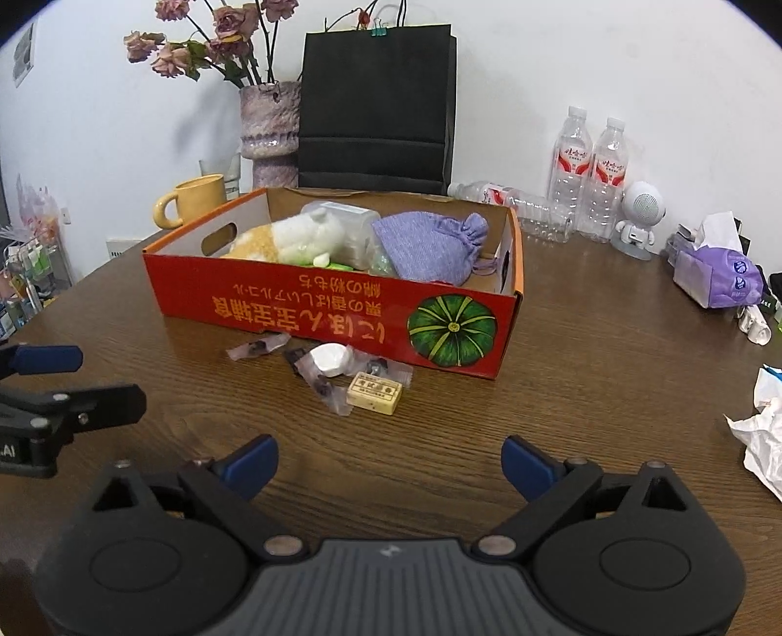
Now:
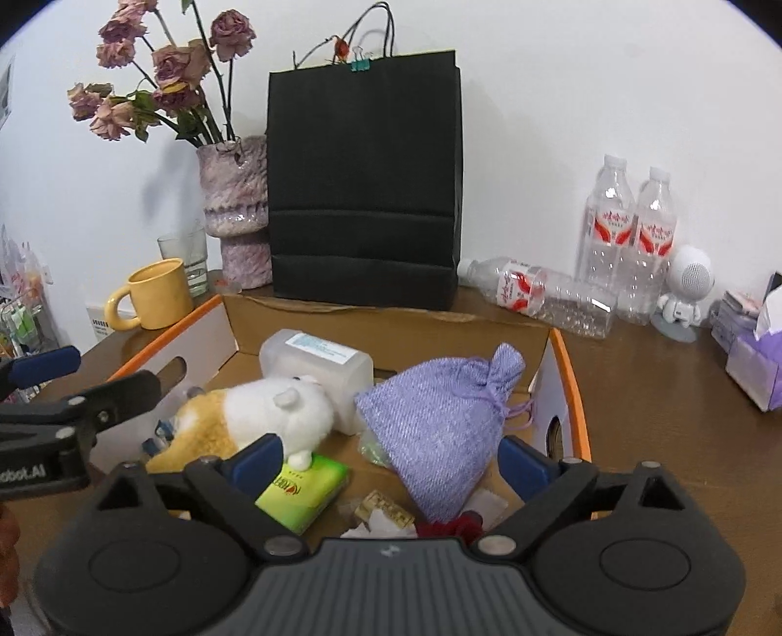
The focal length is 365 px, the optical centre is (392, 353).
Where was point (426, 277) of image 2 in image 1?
[422, 189]
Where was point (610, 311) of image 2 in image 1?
[569, 223]
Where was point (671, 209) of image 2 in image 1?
[623, 150]
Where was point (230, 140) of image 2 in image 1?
[270, 82]
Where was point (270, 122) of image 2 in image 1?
[305, 70]
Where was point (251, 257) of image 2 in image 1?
[280, 176]
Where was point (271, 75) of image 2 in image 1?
[308, 35]
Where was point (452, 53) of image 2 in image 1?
[449, 26]
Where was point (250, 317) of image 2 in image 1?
[286, 202]
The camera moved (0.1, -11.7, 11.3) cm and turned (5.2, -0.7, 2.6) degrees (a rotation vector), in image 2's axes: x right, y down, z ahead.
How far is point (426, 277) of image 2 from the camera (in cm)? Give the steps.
Same point in image 1: (422, 189)
Lens distortion: too large to triangulate
Depth by eye ~ 43.9 cm
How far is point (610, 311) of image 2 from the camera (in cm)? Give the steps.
Same point in image 1: (569, 223)
Lens distortion: too large to triangulate
Depth by eye ~ 37.7 cm
